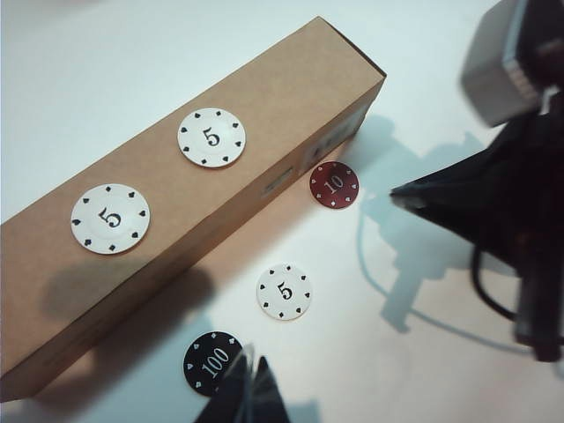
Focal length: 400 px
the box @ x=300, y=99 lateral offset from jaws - right by 0.6 inches
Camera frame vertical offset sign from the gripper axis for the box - up
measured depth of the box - 9.9 inches
